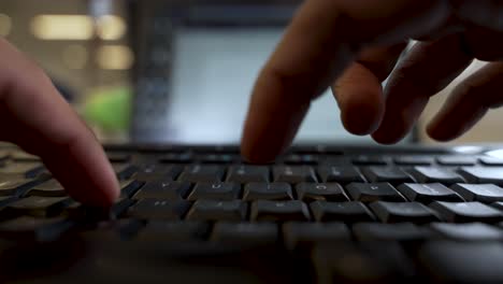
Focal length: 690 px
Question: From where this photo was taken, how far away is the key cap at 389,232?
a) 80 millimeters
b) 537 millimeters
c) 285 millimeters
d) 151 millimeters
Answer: d

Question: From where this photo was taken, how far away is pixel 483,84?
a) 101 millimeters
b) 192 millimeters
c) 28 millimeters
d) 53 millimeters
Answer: b

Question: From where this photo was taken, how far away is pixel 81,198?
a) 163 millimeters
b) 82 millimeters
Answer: a

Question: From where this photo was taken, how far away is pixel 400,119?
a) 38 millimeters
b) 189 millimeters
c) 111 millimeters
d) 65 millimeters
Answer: b

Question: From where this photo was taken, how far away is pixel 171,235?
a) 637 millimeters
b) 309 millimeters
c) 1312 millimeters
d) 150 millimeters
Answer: d

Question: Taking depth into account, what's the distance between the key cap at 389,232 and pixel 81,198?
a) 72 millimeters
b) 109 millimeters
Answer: a

